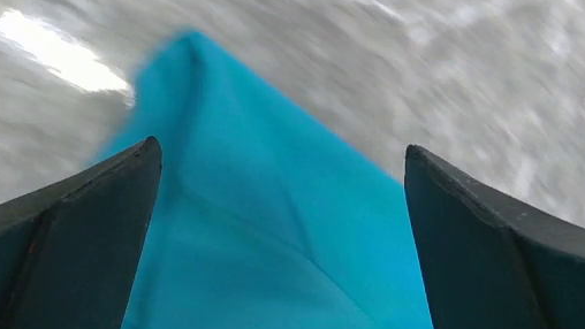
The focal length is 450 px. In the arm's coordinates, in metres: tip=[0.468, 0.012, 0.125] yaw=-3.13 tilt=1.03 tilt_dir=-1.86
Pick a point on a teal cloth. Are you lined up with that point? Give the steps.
Teal cloth: pixel (279, 266)
Where the gripper would land if lowered vertically: (202, 144)
Offset right in the picture ≈ 0.047 m
Offset up in the picture ≈ -0.071 m
Picture right, in the arm's axes = (cos(yaw), sin(yaw)) = (cos(-3.13), sin(-3.13)) = (-1.000, -0.012)
Picture up, in the arm's axes = (-sin(yaw), cos(yaw)) = (0.012, -1.000)
Move = offset right × picture right + offset up × picture up = 0.047 × (-1.000, -0.012) + (-0.071) × (0.012, -1.000) = (-0.048, 0.070) m
Target = tip + move = (0.468, 0.012) + (-0.048, 0.070) = (0.420, 0.082) m
Distance to move = √((-0.048)² + 0.070²) = 0.085 m
Lined up (within 0.02 m)? 0.085 ≥ 0.02, so no
